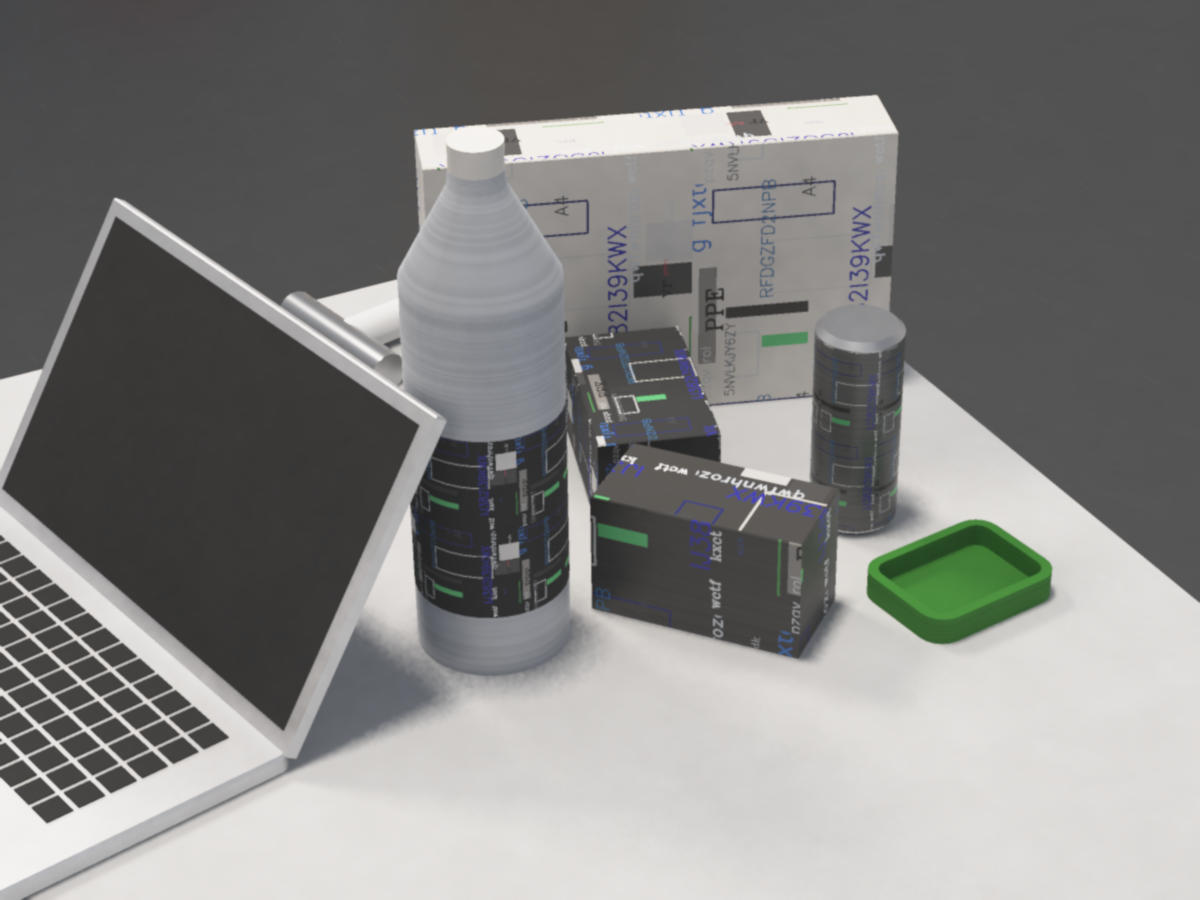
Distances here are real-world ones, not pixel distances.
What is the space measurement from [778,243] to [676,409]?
0.466 ft

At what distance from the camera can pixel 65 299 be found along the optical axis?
3332 mm

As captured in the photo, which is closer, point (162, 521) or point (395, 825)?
point (395, 825)

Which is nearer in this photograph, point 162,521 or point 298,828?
point 298,828

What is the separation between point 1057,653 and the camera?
5.093 ft

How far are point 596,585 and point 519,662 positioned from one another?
7.4 centimetres

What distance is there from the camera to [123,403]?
1606mm

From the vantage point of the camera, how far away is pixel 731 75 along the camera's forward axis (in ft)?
12.650

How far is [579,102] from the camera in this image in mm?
3787

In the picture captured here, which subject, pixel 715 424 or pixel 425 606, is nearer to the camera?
pixel 425 606

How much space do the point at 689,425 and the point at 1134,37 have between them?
2.485 m

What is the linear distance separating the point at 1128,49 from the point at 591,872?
8.994 ft

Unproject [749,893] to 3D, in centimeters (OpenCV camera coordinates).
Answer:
(7.5, 22.4, 138.5)

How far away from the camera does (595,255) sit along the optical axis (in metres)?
1.710

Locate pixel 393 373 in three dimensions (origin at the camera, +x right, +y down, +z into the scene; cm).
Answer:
(-13.5, -5.0, 180.1)

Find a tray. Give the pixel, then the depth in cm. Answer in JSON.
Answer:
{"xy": [959, 581], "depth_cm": 160.8}

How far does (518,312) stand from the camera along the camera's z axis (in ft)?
4.665

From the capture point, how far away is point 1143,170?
3591 millimetres
